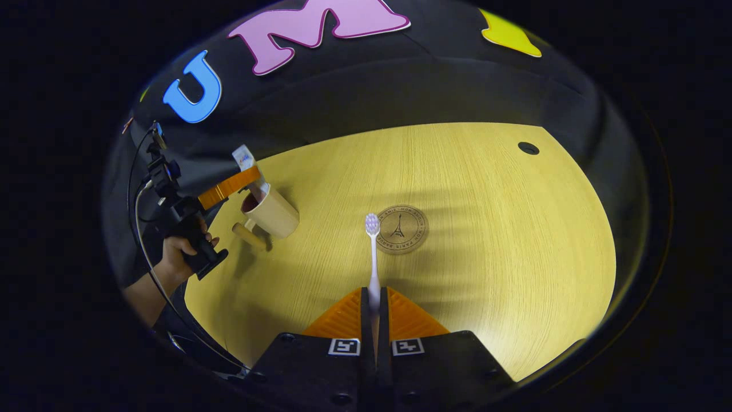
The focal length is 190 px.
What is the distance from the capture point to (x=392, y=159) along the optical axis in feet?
1.319

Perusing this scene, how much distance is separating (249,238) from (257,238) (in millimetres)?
28

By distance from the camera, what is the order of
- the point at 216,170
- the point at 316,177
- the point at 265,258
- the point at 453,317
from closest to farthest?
the point at 453,317 → the point at 265,258 → the point at 316,177 → the point at 216,170

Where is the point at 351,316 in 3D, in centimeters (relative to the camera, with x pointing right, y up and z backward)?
(-1.0, -7.5, -9.9)

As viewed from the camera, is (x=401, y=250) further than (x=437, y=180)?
No

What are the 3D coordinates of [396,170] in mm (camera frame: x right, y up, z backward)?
(62, 95, -373)

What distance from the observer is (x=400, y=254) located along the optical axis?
257mm

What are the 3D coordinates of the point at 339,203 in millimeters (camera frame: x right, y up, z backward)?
(-56, 16, -367)

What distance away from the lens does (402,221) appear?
0.293 meters

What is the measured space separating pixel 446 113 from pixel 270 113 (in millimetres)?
488

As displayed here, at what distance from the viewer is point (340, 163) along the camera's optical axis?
0.462m

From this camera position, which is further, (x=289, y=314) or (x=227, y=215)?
(x=227, y=215)

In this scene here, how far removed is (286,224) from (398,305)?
292mm

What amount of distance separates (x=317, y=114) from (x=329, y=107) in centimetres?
4.7

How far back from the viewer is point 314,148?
22.87 inches

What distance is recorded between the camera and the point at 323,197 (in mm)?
398

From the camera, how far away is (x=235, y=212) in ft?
1.609

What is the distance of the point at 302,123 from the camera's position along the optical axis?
1.544ft

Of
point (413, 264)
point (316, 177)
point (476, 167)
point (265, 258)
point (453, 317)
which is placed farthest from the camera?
point (316, 177)

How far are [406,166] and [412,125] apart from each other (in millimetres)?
186

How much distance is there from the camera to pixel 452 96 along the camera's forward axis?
0.326 m

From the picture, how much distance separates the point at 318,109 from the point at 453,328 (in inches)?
23.14

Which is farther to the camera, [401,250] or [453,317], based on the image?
[401,250]
